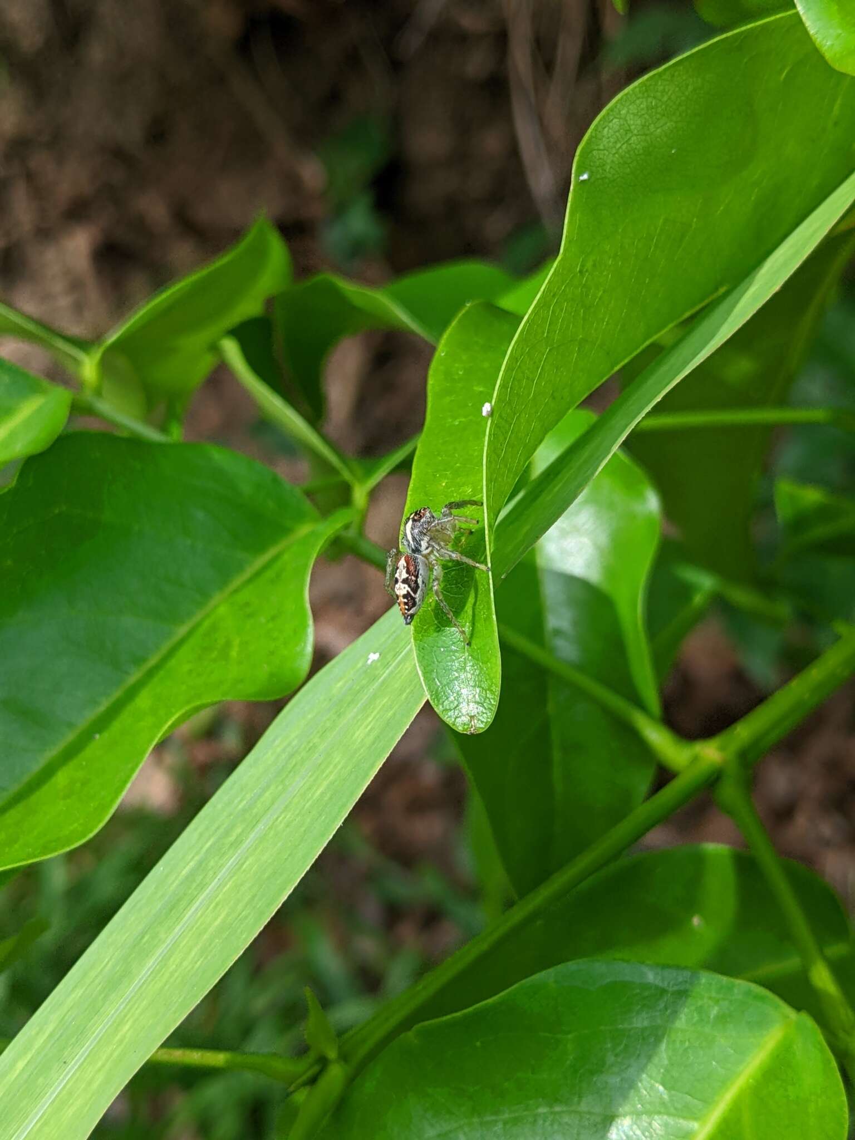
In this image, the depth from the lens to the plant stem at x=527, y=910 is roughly 5 inches.
